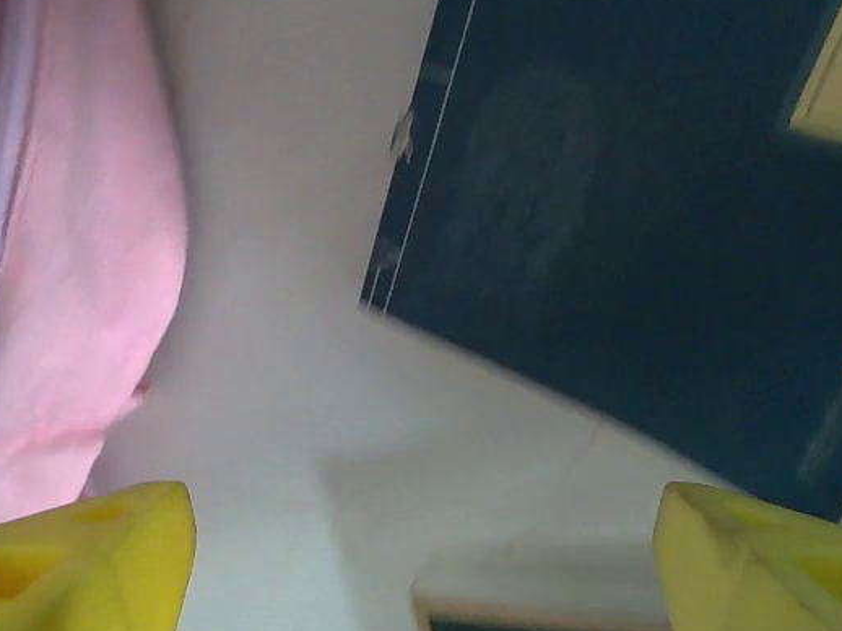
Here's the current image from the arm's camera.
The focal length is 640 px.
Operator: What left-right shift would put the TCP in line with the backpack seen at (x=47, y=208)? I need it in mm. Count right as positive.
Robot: -98
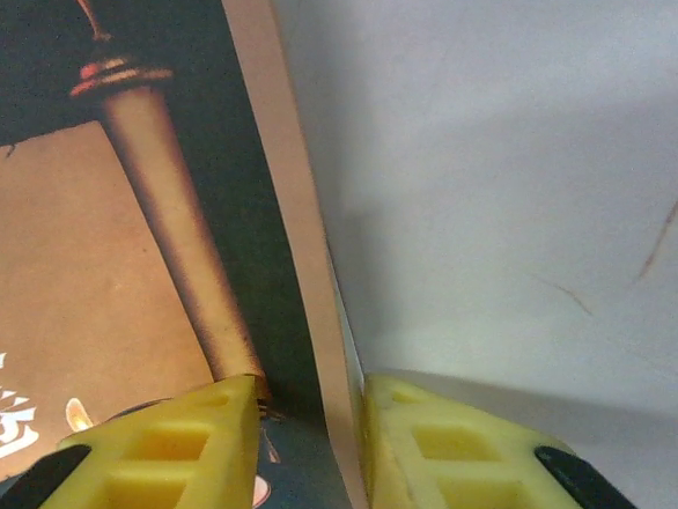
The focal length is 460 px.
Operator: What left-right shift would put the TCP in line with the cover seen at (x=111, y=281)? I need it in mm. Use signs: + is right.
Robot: -37
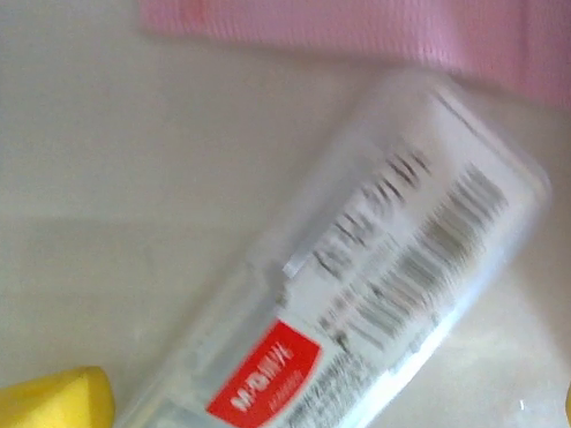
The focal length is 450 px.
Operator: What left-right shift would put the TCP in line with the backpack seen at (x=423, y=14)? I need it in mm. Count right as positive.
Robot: 17
